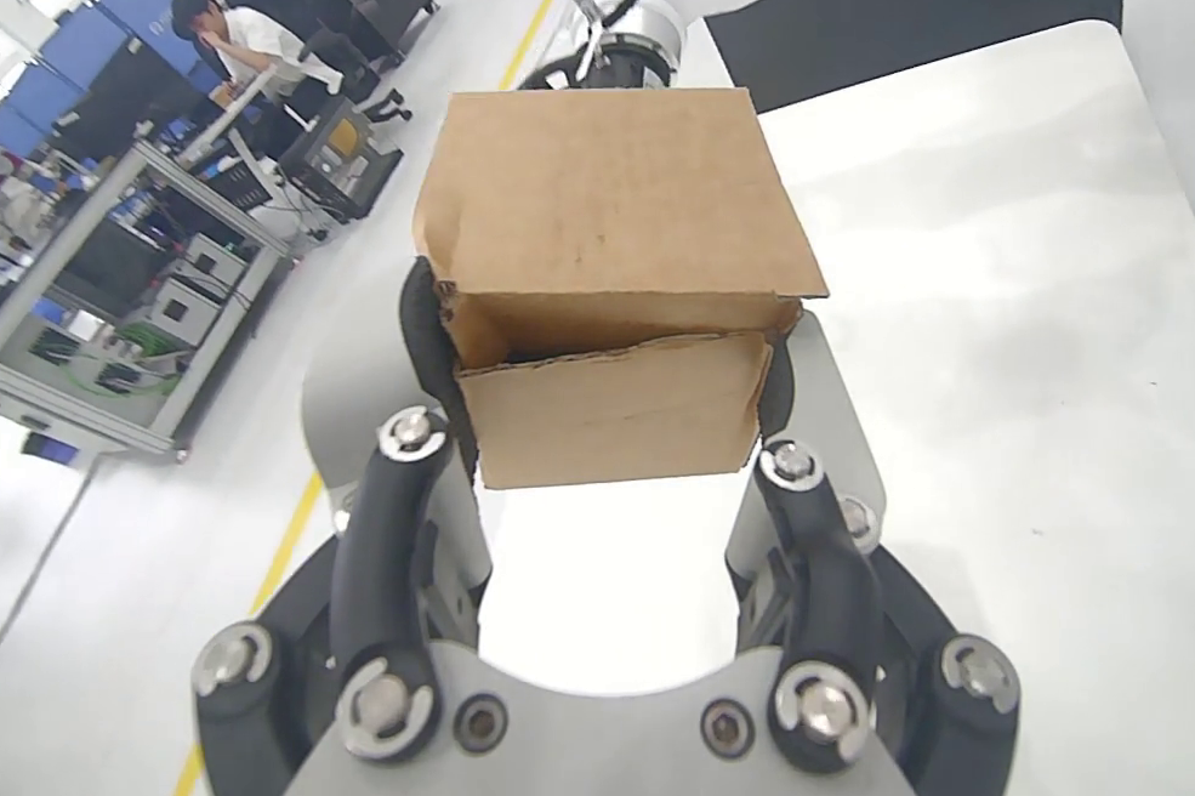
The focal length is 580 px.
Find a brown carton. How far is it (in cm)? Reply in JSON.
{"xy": [619, 252], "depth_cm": 11.3}
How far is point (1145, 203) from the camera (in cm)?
43.0
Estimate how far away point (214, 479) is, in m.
2.37
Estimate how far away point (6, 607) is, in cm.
290.2
